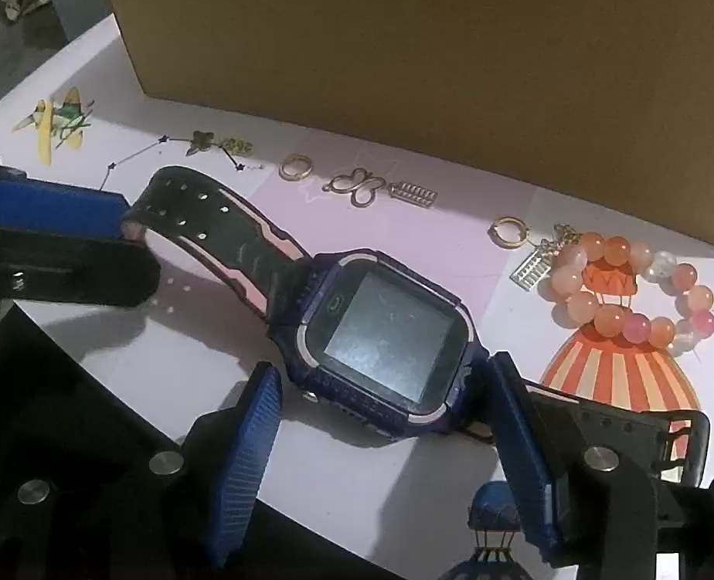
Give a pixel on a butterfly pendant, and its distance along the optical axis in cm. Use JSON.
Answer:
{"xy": [358, 187], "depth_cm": 17.2}

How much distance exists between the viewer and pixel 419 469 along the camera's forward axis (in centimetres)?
12.0

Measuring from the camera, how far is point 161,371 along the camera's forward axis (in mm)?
141

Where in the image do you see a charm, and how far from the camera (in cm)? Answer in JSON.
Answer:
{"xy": [510, 232], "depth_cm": 15.7}

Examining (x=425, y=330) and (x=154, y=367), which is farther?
(x=154, y=367)

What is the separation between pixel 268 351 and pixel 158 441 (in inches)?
1.78

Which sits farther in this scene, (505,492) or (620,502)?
(505,492)

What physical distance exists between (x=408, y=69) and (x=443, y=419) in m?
0.11

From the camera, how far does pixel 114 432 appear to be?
13.4 cm

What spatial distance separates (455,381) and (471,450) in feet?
0.07

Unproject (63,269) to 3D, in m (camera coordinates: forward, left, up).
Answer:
(0.098, 0.070, 0.004)

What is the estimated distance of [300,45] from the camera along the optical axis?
0.15m

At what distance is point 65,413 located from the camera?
13.9 centimetres

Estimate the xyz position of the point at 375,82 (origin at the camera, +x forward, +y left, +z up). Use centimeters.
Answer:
(15.7, -0.6, 7.3)

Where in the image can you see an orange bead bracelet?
(609, 320)

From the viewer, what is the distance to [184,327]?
0.15 metres

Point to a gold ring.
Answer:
[296,178]

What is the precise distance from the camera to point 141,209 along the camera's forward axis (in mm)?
121

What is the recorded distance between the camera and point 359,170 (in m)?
0.18

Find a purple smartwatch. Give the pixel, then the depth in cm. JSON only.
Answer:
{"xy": [385, 336], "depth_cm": 11.8}

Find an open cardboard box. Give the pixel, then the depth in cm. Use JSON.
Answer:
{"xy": [501, 39], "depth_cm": 12.2}

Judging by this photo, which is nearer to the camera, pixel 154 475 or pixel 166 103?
pixel 154 475

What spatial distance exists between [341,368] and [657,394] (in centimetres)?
9.5
